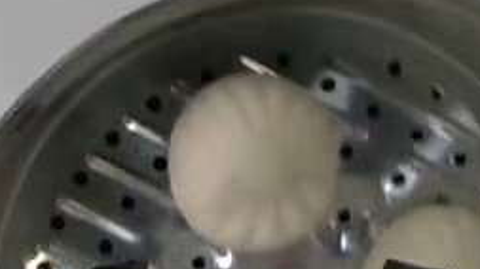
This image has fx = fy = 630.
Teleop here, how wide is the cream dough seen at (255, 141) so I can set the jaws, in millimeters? Approximately 70 millimeters.
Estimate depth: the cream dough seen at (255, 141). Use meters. Approximately 0.249 meters.
